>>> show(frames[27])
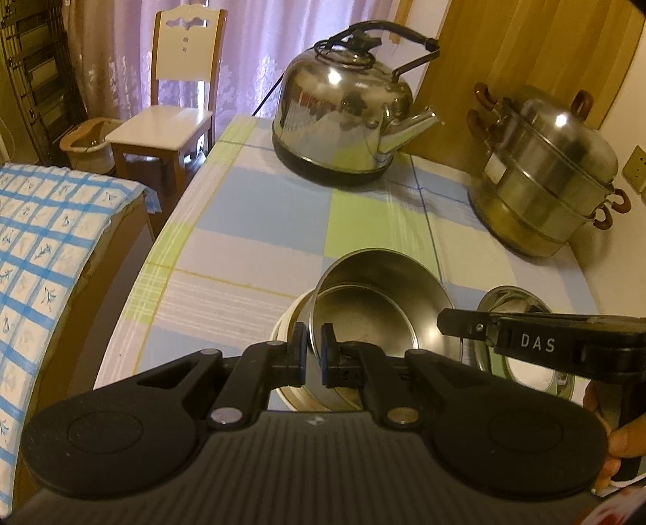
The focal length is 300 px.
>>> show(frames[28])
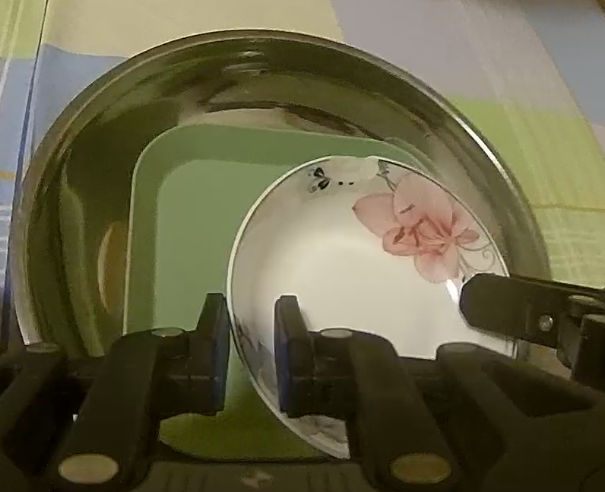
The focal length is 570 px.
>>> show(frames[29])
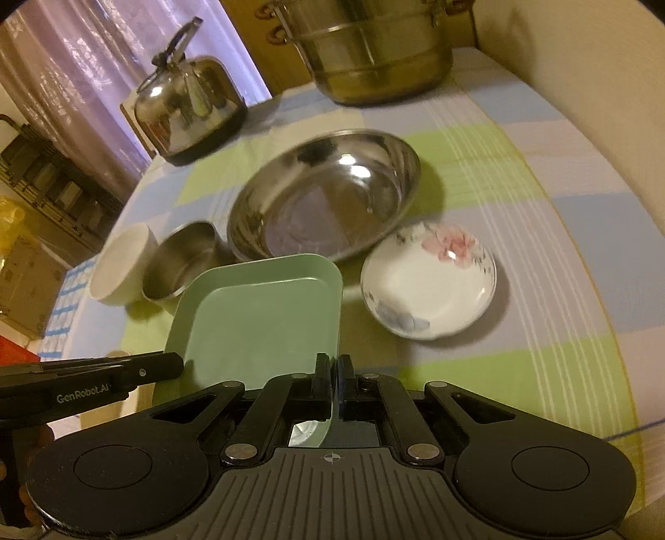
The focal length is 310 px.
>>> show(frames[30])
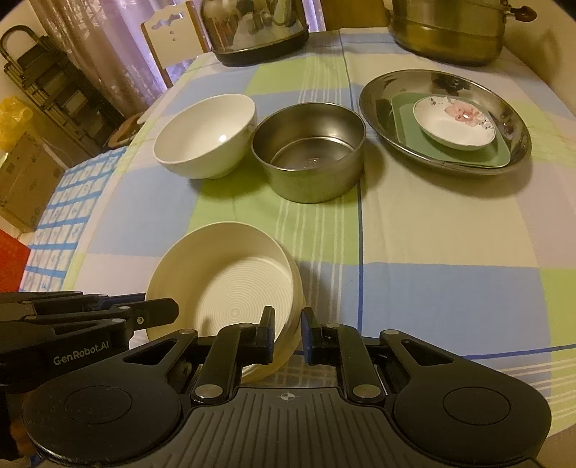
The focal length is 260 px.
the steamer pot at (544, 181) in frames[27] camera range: 37cm
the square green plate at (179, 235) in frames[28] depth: 22cm
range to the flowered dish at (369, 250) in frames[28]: 19cm
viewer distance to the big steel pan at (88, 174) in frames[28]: 20cm
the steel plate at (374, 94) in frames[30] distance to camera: 28cm
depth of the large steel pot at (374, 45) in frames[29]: 34cm
